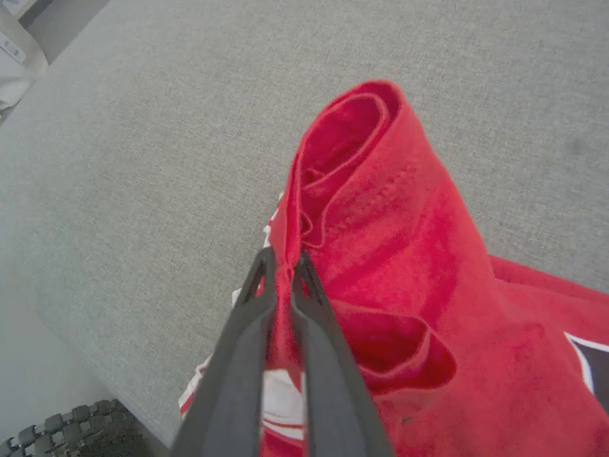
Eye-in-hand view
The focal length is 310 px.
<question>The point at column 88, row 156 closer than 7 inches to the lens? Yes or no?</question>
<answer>No</answer>
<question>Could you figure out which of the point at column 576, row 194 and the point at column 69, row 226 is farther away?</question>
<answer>The point at column 69, row 226</answer>
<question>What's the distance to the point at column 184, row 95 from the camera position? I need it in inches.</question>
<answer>About 9.7 inches</answer>
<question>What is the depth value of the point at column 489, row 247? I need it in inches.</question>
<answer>About 6.2 inches</answer>
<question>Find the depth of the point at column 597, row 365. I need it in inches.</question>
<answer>About 5.2 inches</answer>
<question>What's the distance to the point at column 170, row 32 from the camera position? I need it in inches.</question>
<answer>About 11.3 inches</answer>
